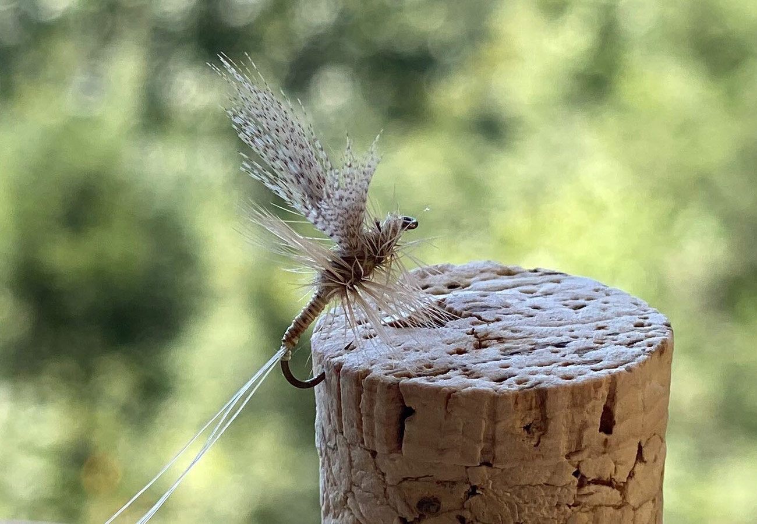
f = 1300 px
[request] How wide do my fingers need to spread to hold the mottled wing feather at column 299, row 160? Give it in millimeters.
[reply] 6 millimeters
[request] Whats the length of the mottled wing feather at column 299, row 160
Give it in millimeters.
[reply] 14 millimeters
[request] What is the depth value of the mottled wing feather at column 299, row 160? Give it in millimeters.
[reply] 84 millimeters
